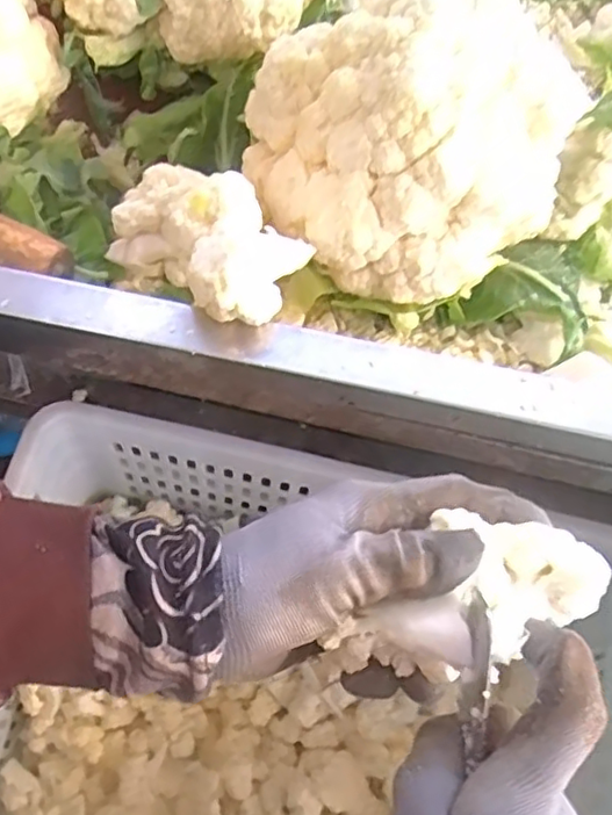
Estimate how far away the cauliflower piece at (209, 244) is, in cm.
40.7
